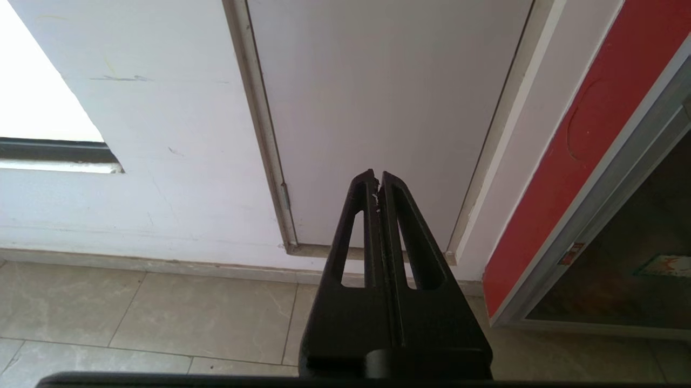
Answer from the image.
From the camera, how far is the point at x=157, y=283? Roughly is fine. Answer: 1.33 meters.
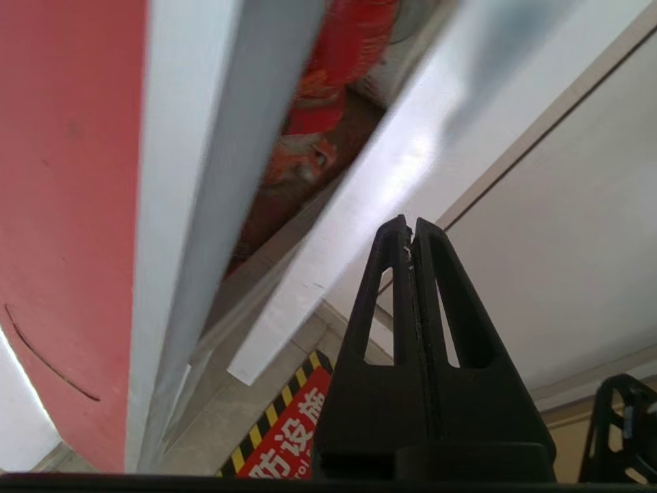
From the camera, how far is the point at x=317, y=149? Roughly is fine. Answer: 0.46 meters.
